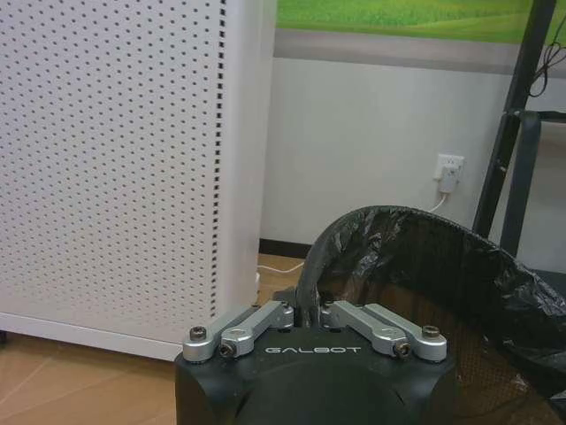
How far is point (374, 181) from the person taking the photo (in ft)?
3.910

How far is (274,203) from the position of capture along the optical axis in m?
1.256

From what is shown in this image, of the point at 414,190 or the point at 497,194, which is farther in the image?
the point at 414,190

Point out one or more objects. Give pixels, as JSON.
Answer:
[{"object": "trash bin", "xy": [424, 257]}]

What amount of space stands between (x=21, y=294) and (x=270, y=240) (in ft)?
2.552

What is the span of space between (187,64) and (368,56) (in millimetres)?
757

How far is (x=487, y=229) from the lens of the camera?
3.504 ft

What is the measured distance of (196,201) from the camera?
558 mm

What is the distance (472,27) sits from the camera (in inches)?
40.14

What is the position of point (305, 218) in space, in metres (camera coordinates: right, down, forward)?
(0.077, 0.000, 1.259)

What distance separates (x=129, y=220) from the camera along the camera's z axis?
0.585 m

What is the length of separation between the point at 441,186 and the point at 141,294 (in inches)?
37.91

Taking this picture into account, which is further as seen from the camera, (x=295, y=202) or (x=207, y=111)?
(x=295, y=202)

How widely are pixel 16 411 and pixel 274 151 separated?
0.925 metres

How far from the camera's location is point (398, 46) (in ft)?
3.468

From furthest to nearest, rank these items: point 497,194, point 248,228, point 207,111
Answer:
point 497,194
point 248,228
point 207,111

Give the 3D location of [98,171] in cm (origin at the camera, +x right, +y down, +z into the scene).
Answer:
(-30.3, -7.7, 56.7)

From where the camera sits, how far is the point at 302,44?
1.086 meters
